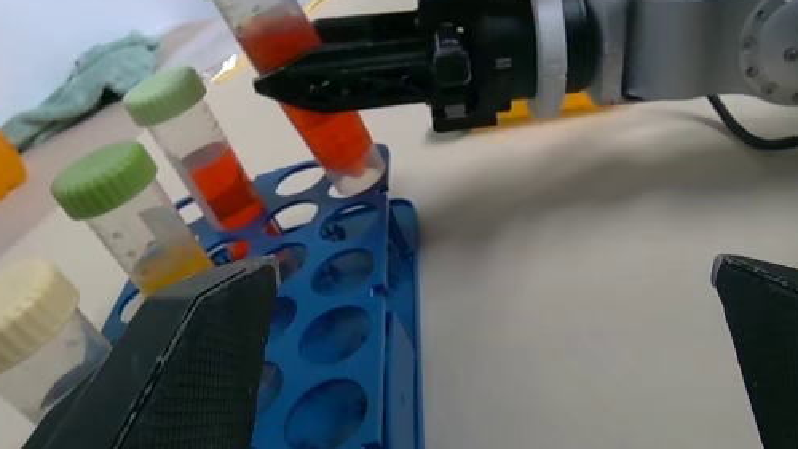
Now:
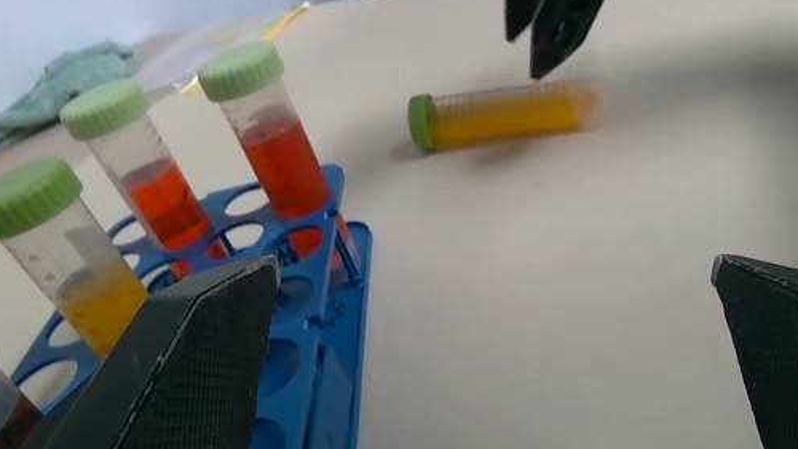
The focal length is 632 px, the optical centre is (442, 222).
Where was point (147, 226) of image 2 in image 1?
[206, 206]
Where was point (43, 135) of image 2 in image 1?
[80, 127]
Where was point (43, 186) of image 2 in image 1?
[126, 166]
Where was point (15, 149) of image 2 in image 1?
[53, 141]
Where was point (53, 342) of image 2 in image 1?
[124, 317]
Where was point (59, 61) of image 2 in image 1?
[89, 54]
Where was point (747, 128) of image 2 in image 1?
hidden
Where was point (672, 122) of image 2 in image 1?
hidden
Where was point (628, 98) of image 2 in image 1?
hidden
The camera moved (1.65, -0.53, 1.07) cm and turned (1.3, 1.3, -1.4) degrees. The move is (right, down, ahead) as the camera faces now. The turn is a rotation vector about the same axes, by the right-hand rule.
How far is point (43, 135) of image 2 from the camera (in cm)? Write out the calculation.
In image 1: (80, 127)
Lens distortion: small
Corrected for the turn = (80, 127) rotated by (-1.3, -1.3, 1.4) degrees = (64, 131)
Disparity in x = 64 - 43 = 21 px
Pixels from centre = 64 - 442 = -378 px
Depth = (focal length * move right - pixels from centre * move ahead) / disparity = (632 * 1.65 - (-378) * 1.07) / 21 = (1042.8 - (-404.46)) / 21 = 1447.26 / 21 = 68.9 cm
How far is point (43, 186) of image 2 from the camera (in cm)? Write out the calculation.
In image 1: (126, 166)
Lens distortion: small
Corrected for the turn = (126, 166) rotated by (-1.3, -1.3, 1.4) degrees = (110, 172)
Disparity in x = 110 - 43 = 67 px
Pixels from centre = 110 - 442 = -332 px
Depth = (focal length * move right - pixels from centre * move ahead) / disparity = (632 * 1.65 - (-332) * 1.07) / 67 = (1042.8 - (-355.24)) / 67 = 1398.04 / 67 = 20.9 cm
